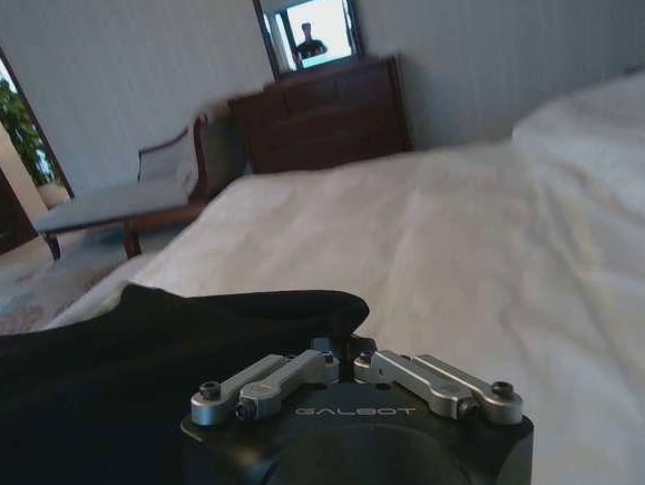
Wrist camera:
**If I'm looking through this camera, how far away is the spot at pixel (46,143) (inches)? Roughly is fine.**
156 in

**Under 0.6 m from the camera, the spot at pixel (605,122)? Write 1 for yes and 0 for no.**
0

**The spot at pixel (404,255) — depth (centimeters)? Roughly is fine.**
78 cm

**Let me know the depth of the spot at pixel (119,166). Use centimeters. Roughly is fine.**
392 cm

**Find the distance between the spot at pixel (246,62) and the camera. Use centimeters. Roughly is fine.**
329 cm

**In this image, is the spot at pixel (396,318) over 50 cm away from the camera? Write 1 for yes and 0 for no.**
1

